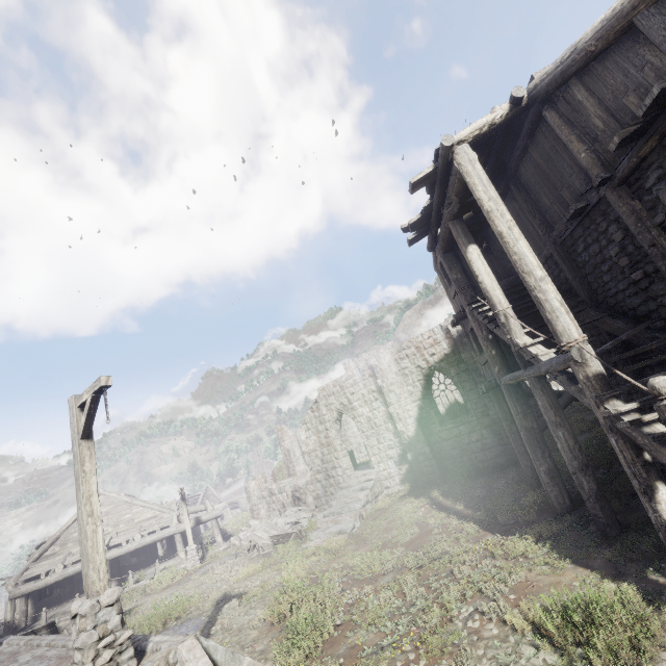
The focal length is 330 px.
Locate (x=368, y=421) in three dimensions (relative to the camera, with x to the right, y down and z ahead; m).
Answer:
(2.17, 5.39, 20.16)

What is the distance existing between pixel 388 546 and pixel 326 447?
9.09 meters

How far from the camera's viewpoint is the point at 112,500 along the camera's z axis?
24.2m

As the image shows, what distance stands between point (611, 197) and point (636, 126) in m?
1.63

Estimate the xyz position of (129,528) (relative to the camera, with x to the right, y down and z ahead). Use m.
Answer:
(-14.56, 13.96, 23.83)

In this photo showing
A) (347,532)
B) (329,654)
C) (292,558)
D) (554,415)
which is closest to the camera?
(329,654)

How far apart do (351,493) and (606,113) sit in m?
18.7

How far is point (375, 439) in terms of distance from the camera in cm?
1984

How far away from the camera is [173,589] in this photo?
17078mm

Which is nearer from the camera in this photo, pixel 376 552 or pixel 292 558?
pixel 376 552

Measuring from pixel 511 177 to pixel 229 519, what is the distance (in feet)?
129

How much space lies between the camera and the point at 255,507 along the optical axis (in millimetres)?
24844

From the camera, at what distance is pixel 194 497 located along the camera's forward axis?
4984 cm

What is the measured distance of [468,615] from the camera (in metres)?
6.31

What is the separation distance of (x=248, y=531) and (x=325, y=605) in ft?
55.7

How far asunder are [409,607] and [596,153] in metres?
10.3

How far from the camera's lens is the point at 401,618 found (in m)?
7.03

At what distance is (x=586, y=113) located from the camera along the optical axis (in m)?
6.64

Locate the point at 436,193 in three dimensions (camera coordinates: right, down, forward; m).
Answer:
(2.92, -3.94, 9.38)

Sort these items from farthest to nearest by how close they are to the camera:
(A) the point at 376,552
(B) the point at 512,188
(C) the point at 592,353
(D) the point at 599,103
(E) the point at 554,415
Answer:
(A) the point at 376,552 → (B) the point at 512,188 → (E) the point at 554,415 → (D) the point at 599,103 → (C) the point at 592,353

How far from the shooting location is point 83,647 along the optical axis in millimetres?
5188

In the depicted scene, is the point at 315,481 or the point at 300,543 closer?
the point at 300,543

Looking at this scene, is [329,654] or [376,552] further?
[376,552]
